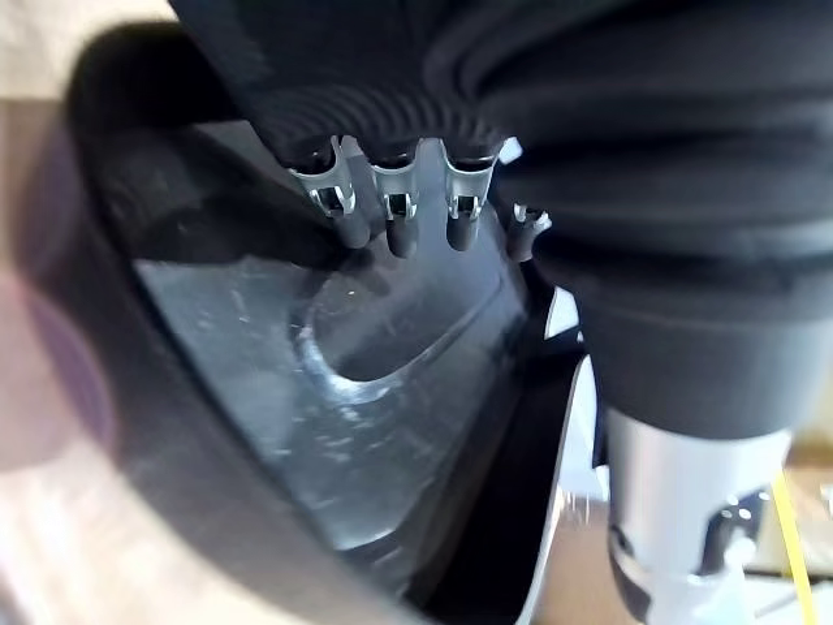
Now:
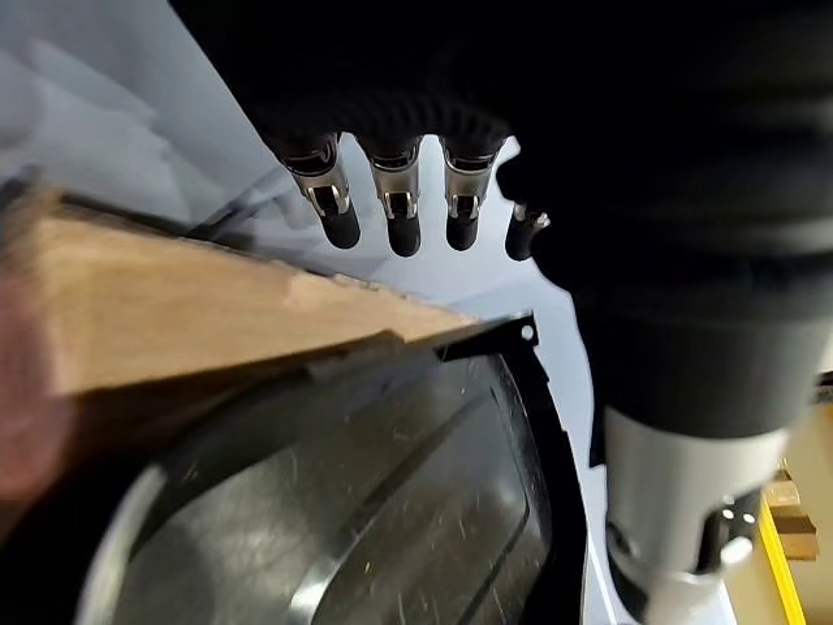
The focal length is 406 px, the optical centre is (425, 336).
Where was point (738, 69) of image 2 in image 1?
on the gripper
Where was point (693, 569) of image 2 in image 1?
on the gripper
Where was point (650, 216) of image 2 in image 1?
on the gripper
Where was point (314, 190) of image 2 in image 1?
on the gripper
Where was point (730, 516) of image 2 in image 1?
on the gripper
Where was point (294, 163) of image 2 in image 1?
on the gripper
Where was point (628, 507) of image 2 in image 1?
on the gripper
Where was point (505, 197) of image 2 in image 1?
on the gripper
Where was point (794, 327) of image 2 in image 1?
on the gripper
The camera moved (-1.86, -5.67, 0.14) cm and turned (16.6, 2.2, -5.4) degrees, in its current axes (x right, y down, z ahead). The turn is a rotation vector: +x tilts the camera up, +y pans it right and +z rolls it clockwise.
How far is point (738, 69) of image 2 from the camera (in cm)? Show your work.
Same point in image 1: it moves with the camera, so can't triangulate
Estimated depth ≈ 4.4 cm
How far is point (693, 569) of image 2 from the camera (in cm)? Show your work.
Same point in image 1: it moves with the camera, so can't triangulate
Estimated depth ≈ 7.4 cm
